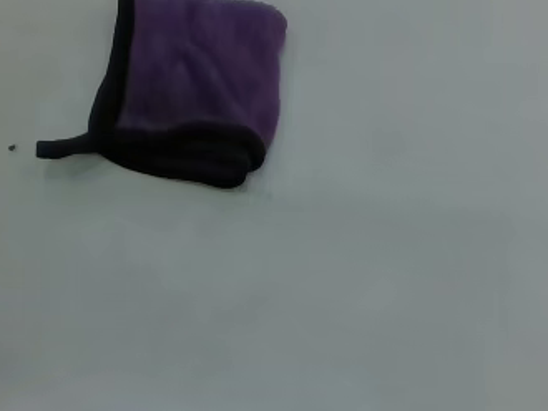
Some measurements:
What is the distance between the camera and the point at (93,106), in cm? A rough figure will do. Approximately 57 cm.
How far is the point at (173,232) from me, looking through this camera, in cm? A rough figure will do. Estimated at 55 cm.
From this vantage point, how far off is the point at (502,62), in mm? Roughly 620 mm from the viewpoint.
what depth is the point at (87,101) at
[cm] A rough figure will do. The depth is 60 cm.
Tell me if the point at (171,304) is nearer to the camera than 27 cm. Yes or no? no
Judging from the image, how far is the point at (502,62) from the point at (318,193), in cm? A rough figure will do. Approximately 15 cm.
